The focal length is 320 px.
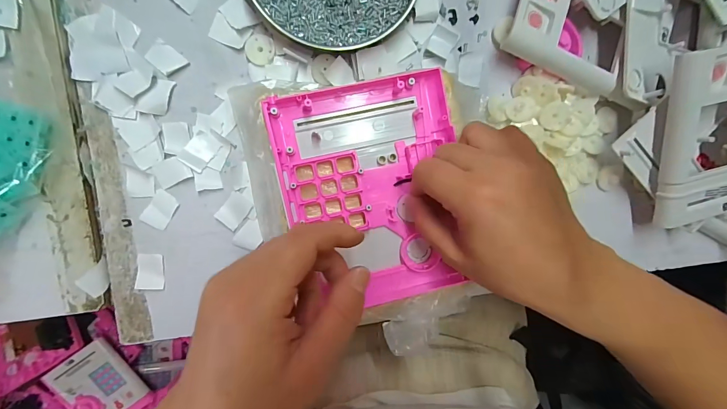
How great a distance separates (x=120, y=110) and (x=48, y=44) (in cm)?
6.3

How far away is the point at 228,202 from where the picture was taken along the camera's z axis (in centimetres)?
26.8

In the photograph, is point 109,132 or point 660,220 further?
point 660,220

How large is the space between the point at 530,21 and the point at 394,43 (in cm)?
10.9

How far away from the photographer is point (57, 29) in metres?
0.24

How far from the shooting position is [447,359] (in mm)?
341

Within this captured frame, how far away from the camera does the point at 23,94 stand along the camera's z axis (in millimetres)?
234

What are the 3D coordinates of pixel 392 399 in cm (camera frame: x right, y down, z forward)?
(2.7, 18.1, 30.2)

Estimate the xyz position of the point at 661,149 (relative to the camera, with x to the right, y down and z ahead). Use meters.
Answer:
(0.245, -0.045, 0.267)

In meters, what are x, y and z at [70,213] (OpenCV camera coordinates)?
(-0.224, 0.007, 0.248)

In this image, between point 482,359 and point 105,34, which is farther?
point 482,359

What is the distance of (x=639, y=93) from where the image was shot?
0.27 meters

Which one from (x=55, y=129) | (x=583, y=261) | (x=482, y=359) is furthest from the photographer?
(x=482, y=359)

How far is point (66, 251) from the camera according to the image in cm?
25.1

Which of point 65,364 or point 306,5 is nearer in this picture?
point 306,5

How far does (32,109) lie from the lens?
0.23 m

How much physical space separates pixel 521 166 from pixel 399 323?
15.6 cm

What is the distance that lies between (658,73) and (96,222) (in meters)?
0.48

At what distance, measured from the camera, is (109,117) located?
25.2 cm

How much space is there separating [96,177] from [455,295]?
302 millimetres

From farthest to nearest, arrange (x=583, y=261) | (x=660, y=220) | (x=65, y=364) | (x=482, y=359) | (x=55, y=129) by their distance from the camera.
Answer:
(x=65, y=364) → (x=482, y=359) → (x=660, y=220) → (x=55, y=129) → (x=583, y=261)

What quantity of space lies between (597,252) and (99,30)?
37.6 centimetres

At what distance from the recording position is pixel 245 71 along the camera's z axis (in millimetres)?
261
